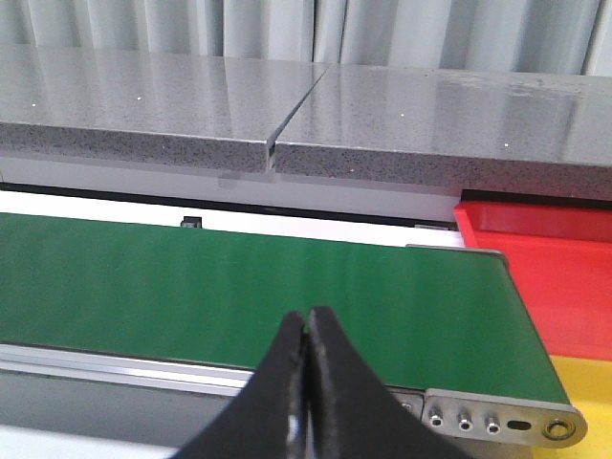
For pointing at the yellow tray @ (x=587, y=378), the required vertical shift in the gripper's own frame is down.
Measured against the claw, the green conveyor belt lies right.
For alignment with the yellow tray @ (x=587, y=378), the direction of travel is right.
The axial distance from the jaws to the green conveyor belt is 6.3 inches.
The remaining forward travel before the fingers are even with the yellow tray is 6.4 inches.
